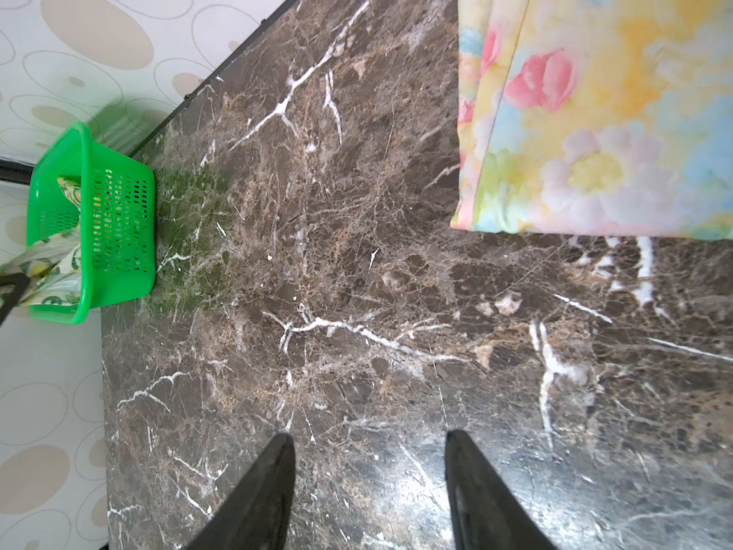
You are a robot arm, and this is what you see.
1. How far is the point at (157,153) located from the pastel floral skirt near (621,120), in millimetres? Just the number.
595
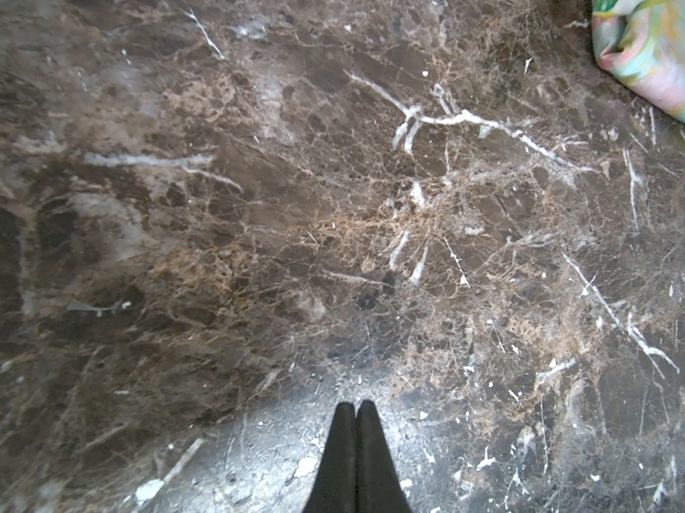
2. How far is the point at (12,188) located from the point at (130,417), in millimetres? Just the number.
94
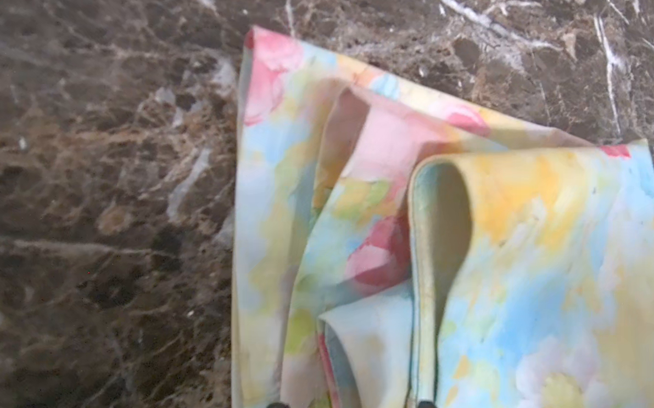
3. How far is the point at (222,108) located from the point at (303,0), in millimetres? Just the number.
53
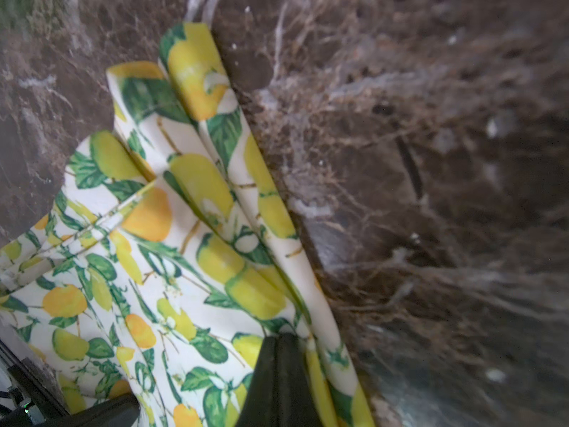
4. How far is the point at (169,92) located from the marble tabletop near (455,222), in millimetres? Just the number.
94
